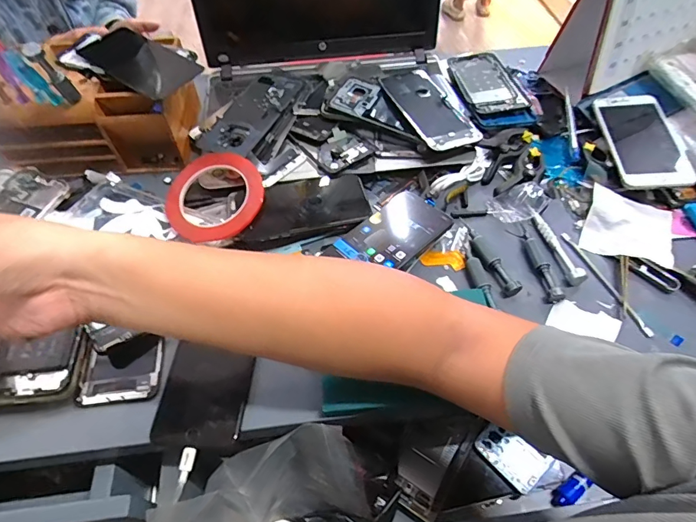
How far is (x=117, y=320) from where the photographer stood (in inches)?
11.29

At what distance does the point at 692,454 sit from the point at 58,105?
2.037 ft

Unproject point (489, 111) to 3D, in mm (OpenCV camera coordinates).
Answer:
(185, -195, 568)

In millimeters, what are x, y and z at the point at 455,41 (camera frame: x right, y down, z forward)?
(535, -1095, 2163)

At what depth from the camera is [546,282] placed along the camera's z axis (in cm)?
44.5

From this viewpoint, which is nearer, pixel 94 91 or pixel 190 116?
pixel 94 91

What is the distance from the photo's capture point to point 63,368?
1.341 feet

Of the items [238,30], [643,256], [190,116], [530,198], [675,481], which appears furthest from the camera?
[238,30]

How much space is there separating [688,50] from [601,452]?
0.56 meters

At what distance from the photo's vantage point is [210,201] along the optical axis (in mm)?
521

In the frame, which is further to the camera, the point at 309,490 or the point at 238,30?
the point at 238,30

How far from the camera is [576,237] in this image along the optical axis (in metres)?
0.48

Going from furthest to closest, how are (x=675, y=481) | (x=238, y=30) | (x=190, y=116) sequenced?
(x=238, y=30) → (x=190, y=116) → (x=675, y=481)

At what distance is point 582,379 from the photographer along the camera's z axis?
26.0 cm

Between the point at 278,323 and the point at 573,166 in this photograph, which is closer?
the point at 278,323

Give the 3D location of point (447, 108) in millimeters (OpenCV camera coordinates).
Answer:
(129, -198, 564)

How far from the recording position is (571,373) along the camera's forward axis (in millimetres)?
265

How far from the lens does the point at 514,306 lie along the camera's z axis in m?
0.44

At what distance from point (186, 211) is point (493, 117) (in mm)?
402

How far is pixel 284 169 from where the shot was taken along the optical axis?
20.77 inches

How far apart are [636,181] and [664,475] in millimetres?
363

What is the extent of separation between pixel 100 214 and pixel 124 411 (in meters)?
0.23

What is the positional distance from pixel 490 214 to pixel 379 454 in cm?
29.2
